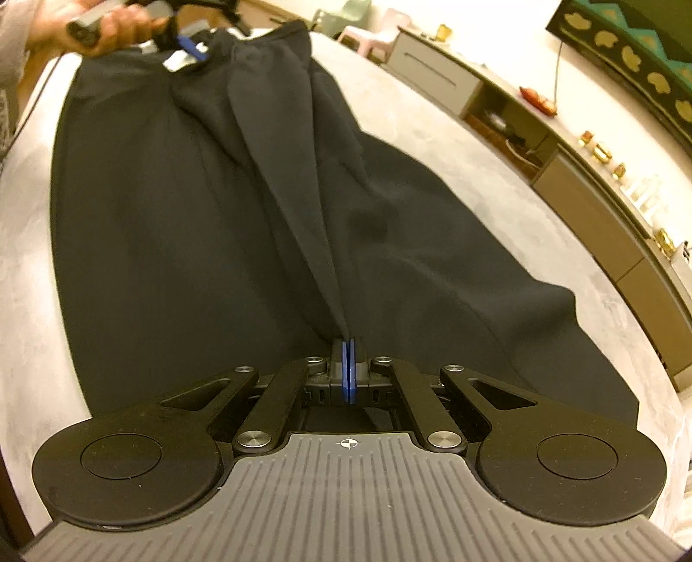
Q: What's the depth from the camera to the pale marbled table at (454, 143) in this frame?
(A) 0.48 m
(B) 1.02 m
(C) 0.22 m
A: (A)
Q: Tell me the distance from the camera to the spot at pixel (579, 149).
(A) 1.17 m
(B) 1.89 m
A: (A)
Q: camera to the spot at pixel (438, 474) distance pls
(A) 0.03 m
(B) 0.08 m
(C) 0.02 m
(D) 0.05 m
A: (D)
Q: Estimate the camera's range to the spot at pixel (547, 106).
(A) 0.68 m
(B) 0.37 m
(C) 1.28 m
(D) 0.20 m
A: (C)
